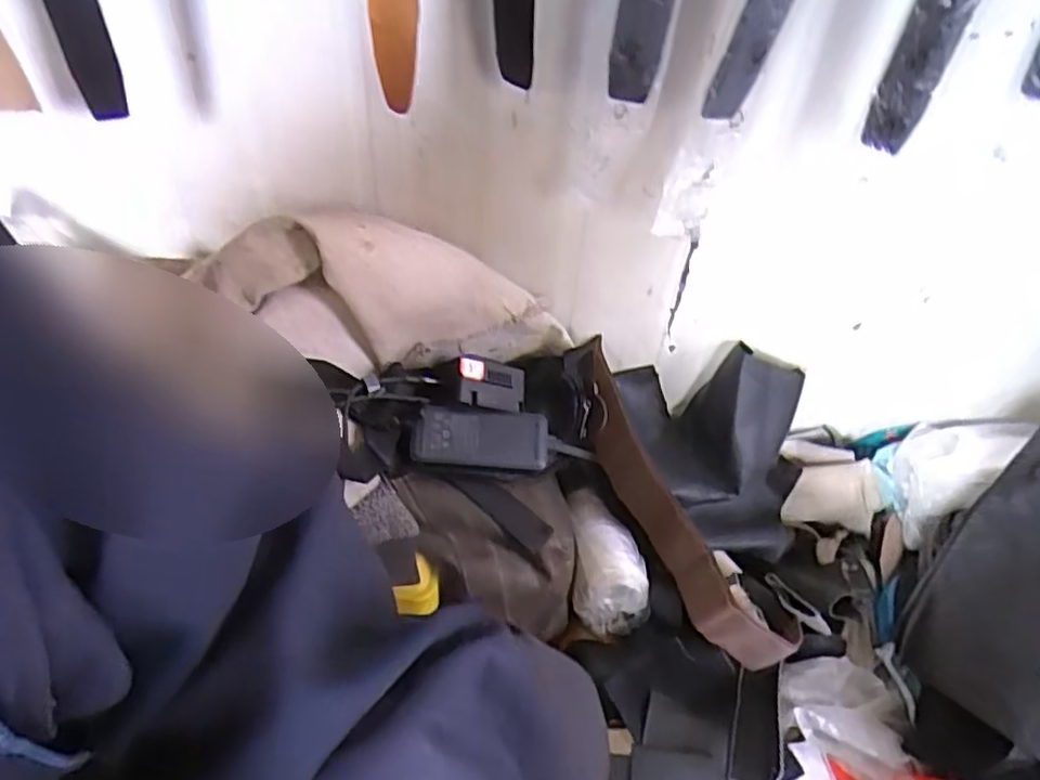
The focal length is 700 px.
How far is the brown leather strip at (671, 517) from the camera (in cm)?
68.8
